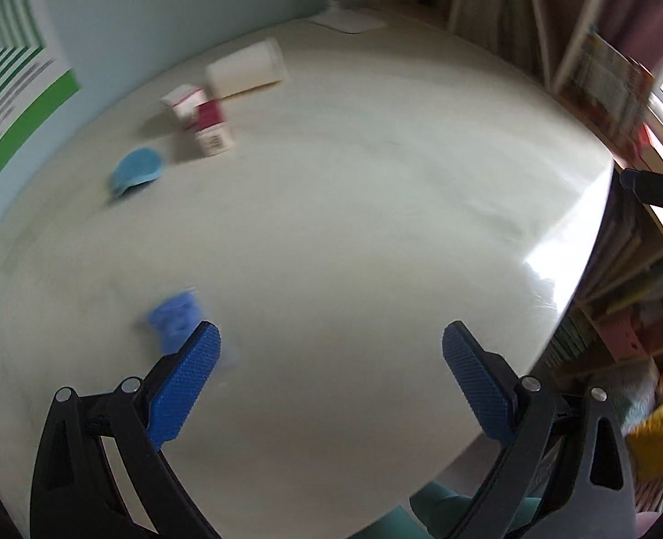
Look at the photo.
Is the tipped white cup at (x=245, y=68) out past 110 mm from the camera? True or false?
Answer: true
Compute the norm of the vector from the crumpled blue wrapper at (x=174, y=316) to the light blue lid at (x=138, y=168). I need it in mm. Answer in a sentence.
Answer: They're about 186 mm apart.
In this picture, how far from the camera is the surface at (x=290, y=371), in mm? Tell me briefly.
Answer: Maybe 179 mm.
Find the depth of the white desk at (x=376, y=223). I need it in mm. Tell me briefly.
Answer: Somewhere near 221 mm.
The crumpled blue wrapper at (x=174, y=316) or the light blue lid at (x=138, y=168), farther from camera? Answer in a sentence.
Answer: It would be the light blue lid.
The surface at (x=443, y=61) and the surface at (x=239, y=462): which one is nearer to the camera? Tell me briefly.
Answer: Closer: the surface at (x=239, y=462)
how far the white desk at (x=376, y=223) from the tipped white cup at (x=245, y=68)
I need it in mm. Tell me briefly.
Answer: Approximately 240 mm.
